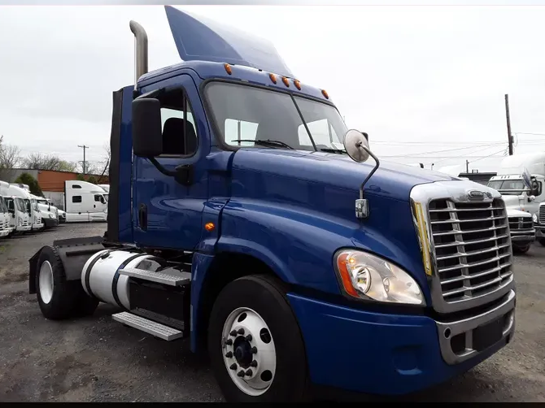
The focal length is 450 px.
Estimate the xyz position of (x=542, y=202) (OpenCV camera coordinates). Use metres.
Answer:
(8.42, -0.04, 14.02)

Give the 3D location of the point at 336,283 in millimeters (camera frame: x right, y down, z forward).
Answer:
(380, 472, 2678)

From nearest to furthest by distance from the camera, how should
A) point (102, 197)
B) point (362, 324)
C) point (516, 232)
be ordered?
1. point (362, 324)
2. point (516, 232)
3. point (102, 197)

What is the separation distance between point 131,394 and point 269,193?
6.68 feet

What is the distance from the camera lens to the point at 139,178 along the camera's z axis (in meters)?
4.43

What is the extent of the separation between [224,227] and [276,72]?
209 cm

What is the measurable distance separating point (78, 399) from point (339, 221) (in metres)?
2.58

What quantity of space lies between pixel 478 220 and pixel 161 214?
8.66 feet

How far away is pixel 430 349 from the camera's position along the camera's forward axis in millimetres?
2620

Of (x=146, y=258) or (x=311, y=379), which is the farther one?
(x=146, y=258)

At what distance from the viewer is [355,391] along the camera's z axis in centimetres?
269

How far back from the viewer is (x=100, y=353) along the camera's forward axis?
4.72m

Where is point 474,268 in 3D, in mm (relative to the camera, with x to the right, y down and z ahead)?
(1346, 431, 3001)

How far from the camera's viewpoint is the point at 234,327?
3.17 meters

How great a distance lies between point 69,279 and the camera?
5677 millimetres

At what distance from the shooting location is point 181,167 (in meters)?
3.83

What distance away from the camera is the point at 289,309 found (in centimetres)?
286

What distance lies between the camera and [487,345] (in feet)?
9.83

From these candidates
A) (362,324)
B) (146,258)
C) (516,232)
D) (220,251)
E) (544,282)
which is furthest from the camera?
(516,232)

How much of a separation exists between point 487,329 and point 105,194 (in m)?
29.2

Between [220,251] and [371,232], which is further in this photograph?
[220,251]

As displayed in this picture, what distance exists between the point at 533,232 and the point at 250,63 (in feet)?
36.4
